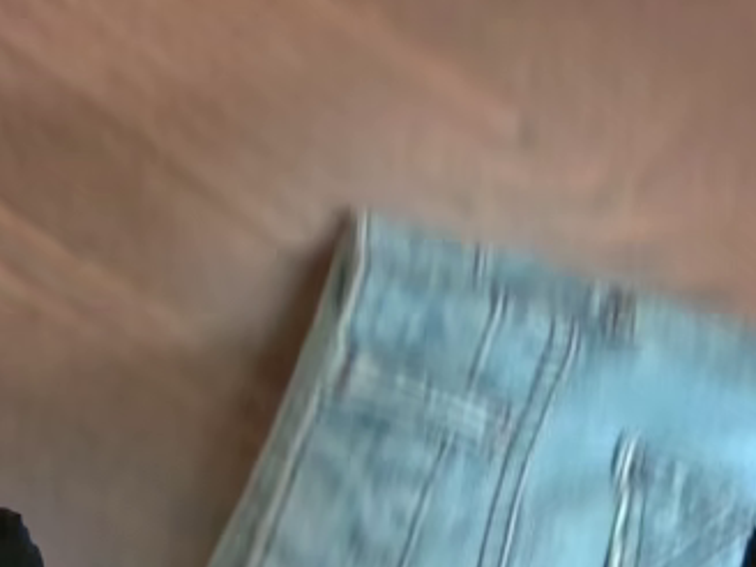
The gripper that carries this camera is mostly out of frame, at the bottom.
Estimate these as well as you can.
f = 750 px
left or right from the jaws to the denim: Right
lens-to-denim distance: 26 cm
